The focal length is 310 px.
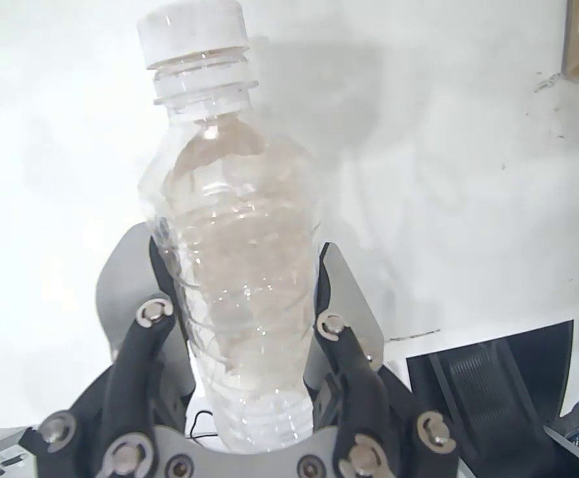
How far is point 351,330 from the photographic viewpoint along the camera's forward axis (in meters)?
0.09

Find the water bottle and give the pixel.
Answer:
(233, 268)

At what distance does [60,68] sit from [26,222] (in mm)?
80

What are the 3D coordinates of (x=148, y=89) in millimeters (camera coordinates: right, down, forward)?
(-61, -65, 129)

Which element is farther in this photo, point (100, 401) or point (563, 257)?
point (563, 257)

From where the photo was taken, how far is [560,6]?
5.43 inches

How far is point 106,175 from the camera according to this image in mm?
141

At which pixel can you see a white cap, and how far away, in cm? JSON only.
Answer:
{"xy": [192, 38], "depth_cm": 7.9}

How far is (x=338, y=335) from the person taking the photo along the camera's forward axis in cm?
9.1

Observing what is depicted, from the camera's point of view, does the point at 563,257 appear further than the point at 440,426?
Yes

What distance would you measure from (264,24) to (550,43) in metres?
0.13

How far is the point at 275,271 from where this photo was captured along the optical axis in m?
0.10

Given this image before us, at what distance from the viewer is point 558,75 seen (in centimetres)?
15.0

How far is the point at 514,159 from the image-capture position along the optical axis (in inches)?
6.47

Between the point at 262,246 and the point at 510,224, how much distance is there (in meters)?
0.15

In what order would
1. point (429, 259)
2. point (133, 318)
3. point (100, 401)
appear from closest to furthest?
1. point (100, 401)
2. point (133, 318)
3. point (429, 259)

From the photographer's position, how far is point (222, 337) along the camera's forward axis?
0.333ft

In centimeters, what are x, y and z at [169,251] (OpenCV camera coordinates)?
(-3.8, 0.4, 9.4)

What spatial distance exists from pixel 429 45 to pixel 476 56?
0.02 metres
